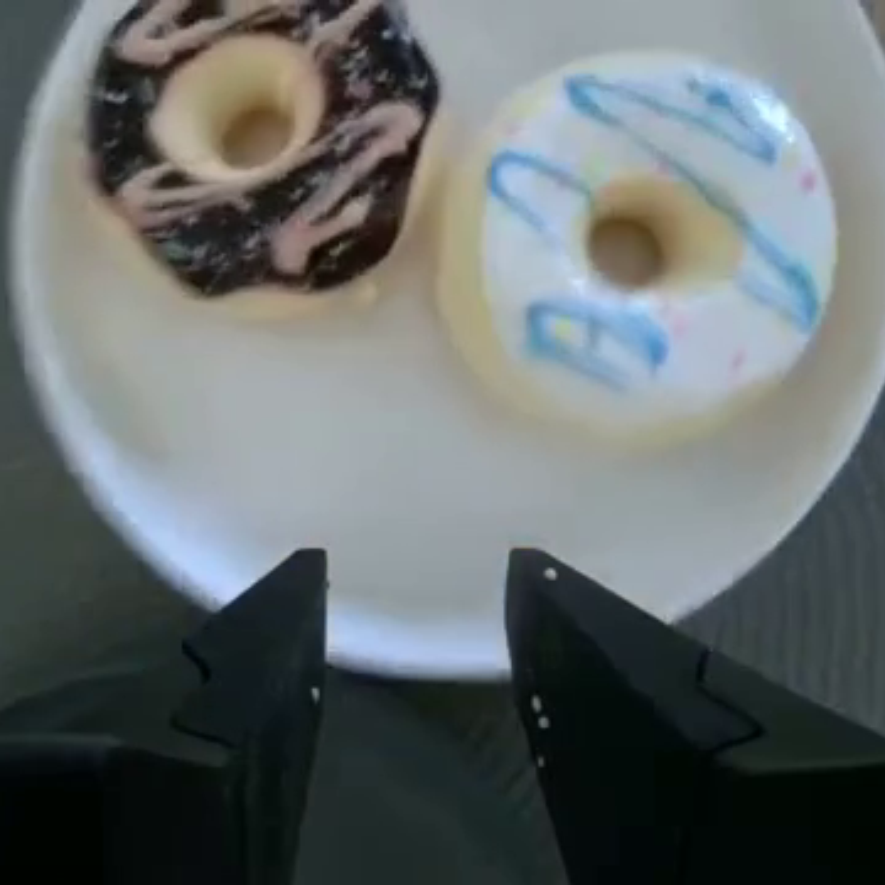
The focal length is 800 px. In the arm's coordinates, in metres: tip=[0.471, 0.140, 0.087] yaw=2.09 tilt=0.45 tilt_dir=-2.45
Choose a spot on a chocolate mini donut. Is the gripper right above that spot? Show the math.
Chocolate mini donut: pixel (281, 224)
Spot straight below the gripper: (419, 566)
Gap right in the image ≈ -0.027 m
Gap up in the image ≈ 0.071 m
Image right, in the arm's axes = (cos(yaw), sin(yaw)) = (cos(2.09), sin(2.09)) = (-0.496, 0.868)
Image up, in the arm's axes = (-sin(yaw), cos(yaw)) = (-0.868, -0.496)
Move = gap right × image right + gap up × image up = -0.027 × (-0.496, 0.868) + 0.071 × (-0.868, -0.496) = (-0.048, -0.059) m
Target = tip + move = (0.471, 0.140) + (-0.048, -0.059) = (0.423, 0.081) m
Length of the move = √((-0.048)² + (-0.059)²) = 0.076 m
Lined up (within 0.02 m)? 0.076 ≥ 0.02, so no
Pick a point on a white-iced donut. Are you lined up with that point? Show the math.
White-iced donut: pixel (647, 138)
Spot straight below the gripper: (419, 566)
Gap right in the image ≈ 0.045 m
Gap up in the image ≈ 0.083 m
Image right, in the arm's axes = (cos(yaw), sin(yaw)) = (cos(2.09), sin(2.09)) = (-0.496, 0.868)
Image up, in the arm's axes = (-sin(yaw), cos(yaw)) = (-0.868, -0.496)
Move = gap right × image right + gap up × image up = 0.045 × (-0.496, 0.868) + 0.083 × (-0.868, -0.496) = (-0.094, -0.002) m
Target = tip + move = (0.471, 0.140) + (-0.094, -0.002) = (0.377, 0.138) m
Length of the move = √((-0.094)² + (-0.002)²) = 0.094 m
Lined up (within 0.02 m)? 0.094 ≥ 0.02, so no
